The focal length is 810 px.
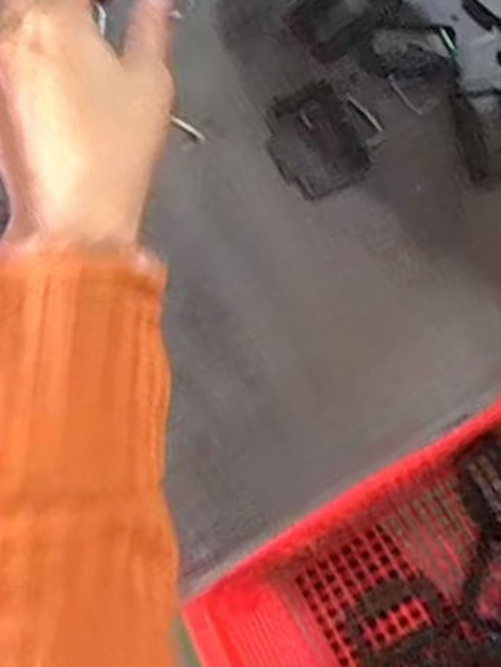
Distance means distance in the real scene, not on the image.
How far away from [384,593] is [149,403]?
0.832ft

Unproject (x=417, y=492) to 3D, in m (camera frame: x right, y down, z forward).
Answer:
(0.096, 0.088, 0.485)

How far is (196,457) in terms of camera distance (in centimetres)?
36.8

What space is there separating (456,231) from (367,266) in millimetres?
44

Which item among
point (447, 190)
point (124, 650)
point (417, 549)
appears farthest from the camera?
point (417, 549)

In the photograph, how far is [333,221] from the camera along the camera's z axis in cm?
37.1

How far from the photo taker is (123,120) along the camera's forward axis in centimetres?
28.7

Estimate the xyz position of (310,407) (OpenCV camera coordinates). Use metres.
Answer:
(0.027, 0.031, 0.368)

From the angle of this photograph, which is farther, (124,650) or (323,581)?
(323,581)

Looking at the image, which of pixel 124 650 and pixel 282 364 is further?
pixel 282 364

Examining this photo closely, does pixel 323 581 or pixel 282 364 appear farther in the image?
pixel 323 581

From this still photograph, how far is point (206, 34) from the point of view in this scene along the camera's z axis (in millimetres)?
389

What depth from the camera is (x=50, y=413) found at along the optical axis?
270mm

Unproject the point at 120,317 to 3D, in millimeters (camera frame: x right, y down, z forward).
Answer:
(-43, -7, 282)

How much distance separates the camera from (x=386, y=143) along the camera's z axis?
372 millimetres

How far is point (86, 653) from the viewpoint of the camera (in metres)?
0.270

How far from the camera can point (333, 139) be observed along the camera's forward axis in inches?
14.78

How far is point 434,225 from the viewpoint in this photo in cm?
36.6

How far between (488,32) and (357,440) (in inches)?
7.98

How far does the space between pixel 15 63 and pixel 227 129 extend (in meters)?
0.117

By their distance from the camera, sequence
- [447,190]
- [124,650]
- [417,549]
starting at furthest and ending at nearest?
1. [417,549]
2. [447,190]
3. [124,650]

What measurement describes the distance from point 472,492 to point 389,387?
0.147m

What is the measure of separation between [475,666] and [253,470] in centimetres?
20.2
